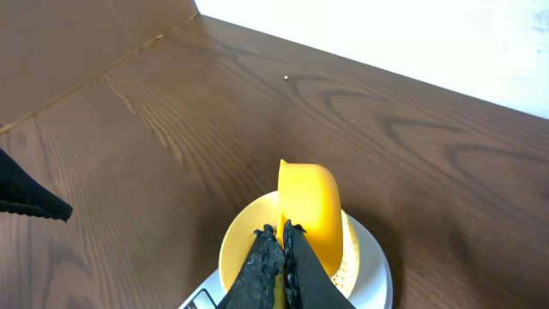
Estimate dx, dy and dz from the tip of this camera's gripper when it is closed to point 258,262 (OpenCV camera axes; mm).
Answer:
(-3, -4, -18)

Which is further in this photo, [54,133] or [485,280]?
[54,133]

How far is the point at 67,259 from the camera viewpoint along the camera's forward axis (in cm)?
38.6

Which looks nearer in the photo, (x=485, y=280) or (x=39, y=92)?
(x=485, y=280)

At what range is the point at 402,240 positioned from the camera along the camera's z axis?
11.47 inches

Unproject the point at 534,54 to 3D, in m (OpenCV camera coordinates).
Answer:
(0.292, -0.109, 0.307)

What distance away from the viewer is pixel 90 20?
690mm

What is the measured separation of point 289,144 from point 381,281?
0.748 feet

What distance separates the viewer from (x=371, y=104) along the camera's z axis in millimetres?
428

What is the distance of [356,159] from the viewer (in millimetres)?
371

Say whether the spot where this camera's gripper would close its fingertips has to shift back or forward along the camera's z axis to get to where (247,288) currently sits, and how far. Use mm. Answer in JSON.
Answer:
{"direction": "back", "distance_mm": 29}

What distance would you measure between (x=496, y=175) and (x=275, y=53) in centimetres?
44.4

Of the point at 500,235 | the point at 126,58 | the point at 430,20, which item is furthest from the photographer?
the point at 126,58

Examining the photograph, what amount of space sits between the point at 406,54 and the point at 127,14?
70.3cm

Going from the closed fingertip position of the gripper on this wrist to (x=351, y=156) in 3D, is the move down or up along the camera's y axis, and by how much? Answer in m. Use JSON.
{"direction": "up", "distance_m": 0.030}

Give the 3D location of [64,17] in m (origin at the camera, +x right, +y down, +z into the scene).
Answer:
(-0.493, -0.322, 0.656)

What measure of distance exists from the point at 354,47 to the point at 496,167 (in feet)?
0.95

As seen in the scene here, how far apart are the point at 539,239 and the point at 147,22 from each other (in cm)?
91.3

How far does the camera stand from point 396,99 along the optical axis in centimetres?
42.1

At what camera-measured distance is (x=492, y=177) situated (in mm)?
310

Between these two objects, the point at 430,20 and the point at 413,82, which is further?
the point at 413,82

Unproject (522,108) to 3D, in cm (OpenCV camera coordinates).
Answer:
(32.0, -5.6, 35.1)

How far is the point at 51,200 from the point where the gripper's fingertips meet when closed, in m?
0.20

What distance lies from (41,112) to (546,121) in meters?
0.99

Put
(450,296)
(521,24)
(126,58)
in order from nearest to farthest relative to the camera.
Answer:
(450,296)
(521,24)
(126,58)

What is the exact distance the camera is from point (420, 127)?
0.38 meters

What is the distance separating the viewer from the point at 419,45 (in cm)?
40.0
